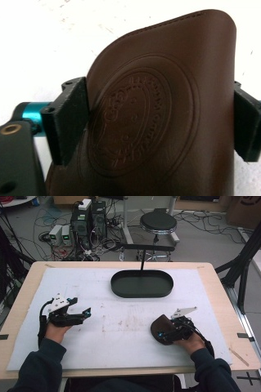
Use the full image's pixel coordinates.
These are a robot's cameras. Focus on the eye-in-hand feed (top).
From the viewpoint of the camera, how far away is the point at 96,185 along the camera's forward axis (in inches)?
3.06

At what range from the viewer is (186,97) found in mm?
67

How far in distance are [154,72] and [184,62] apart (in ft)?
0.04

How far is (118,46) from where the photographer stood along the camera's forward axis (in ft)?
0.35

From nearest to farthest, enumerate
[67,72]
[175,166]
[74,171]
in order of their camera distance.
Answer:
[175,166]
[74,171]
[67,72]

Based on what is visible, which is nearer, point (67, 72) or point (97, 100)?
point (97, 100)

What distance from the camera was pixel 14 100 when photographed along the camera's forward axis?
132 millimetres

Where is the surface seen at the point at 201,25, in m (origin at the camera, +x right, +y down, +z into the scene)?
(0.031, -0.032, 0.078)

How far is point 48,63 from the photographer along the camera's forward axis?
0.14 meters

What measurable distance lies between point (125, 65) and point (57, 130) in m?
0.05

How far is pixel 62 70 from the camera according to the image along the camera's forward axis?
138mm

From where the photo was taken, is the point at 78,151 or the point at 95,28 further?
the point at 95,28

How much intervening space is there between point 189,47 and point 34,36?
14.1cm

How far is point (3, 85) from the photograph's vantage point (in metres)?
0.14

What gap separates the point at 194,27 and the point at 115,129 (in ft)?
0.19

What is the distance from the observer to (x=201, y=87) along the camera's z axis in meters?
0.07

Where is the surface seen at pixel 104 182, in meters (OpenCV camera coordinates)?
(-0.011, 0.036, 0.076)

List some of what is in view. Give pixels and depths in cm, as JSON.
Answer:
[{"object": "brown leather case", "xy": [157, 123], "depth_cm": 7.0}]
